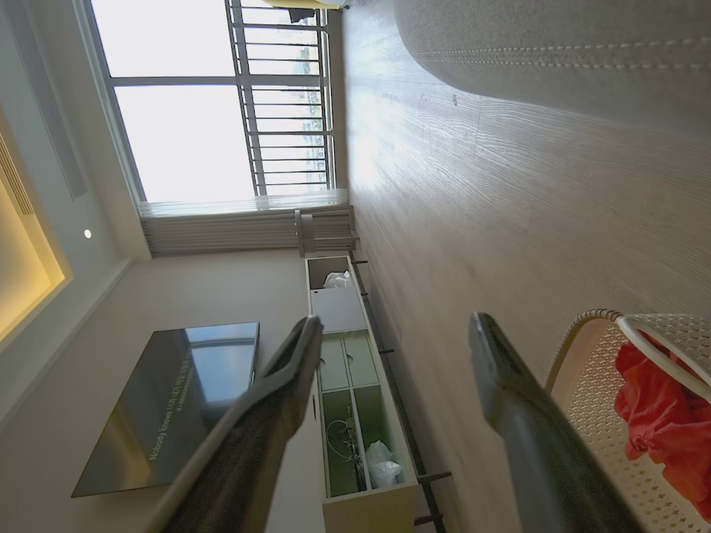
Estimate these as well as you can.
Of the surface at (58, 323) and the TV @ (172, 407), nearest the camera position is the TV @ (172, 407).
The distance between the lens and the low cabinet @ (341, 370) is 1.8 m.
Relative to the camera, the surface at (486, 215) sits at a depth of 0.9 m.
Measured point to point, the surface at (58, 323) and the low cabinet @ (341, 370) are 2.4 m apart.
From the look of it, the surface at (120, 317) is 2.9 m from the camera.
